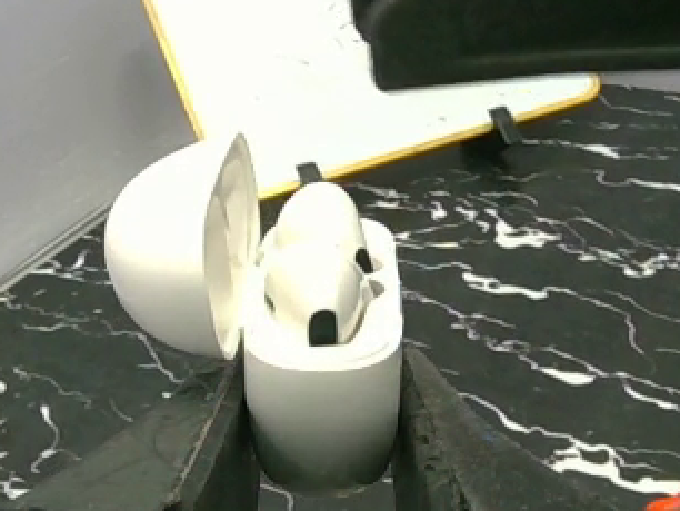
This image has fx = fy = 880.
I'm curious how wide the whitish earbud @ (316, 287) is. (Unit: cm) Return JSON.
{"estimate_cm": 1.4}
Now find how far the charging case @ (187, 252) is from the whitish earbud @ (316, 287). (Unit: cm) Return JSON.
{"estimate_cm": 1.6}
